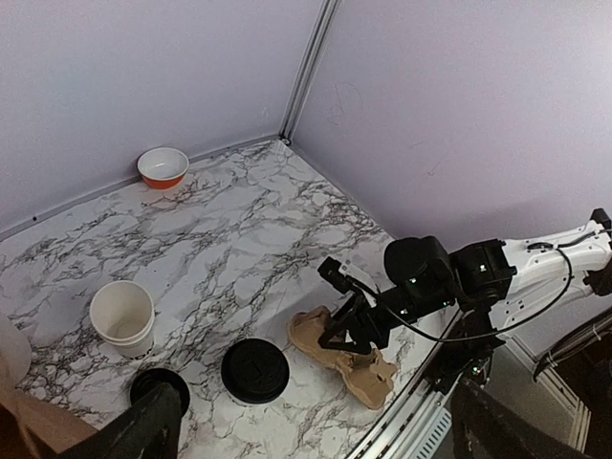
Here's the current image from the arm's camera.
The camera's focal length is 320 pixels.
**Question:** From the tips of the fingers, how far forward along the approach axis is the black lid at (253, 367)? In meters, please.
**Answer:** 0.214 m

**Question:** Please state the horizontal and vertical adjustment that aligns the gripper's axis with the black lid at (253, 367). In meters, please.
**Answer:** left 0.074 m, then down 0.221 m

